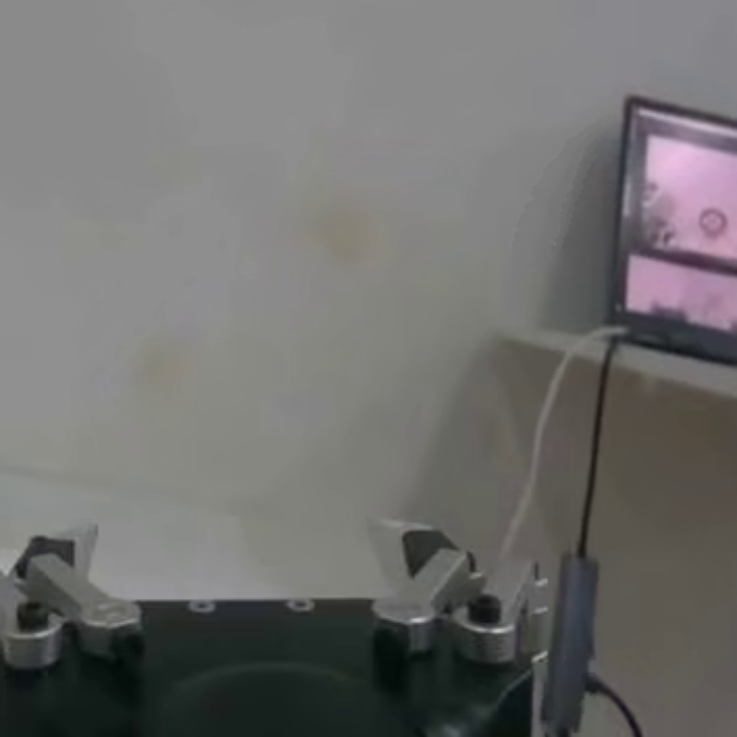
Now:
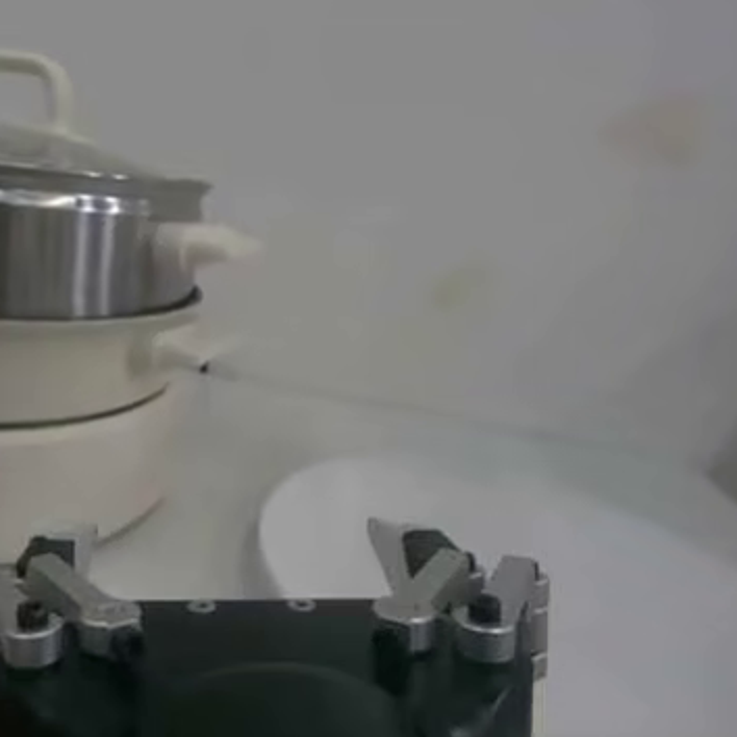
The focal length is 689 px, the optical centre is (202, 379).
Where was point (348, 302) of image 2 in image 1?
[62, 381]
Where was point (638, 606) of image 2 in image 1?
hidden
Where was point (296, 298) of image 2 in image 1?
[9, 376]
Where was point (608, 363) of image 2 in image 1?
[303, 444]
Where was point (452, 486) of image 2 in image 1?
[129, 573]
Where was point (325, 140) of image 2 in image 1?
[39, 219]
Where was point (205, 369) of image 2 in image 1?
out of view
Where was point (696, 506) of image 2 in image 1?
[365, 580]
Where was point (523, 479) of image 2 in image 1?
[211, 561]
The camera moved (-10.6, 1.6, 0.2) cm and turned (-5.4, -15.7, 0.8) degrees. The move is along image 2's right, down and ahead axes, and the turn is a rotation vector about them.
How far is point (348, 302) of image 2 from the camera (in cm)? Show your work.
Match in image 1: (62, 381)
Lens distortion: small
Without the rotation = (62, 381) rotated by (5.4, 15.7, -0.8) degrees = (252, 317)
Parallax in x = 252 − 348 = -96 px
Pixels from centre = 252 − 202 = 50 px
Depth = (focal length × move right − pixels from centre × move ahead) / parallax = (689 × (-10.6) − 50 × 0.2) / (-96) = (-7303.4 − 10) / (-96) = -7313.4 / (-96) = 76.2 cm
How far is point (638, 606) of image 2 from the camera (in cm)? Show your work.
Match in image 1: hidden, so can't triangulate
Estimated depth ≈ 42.2 cm
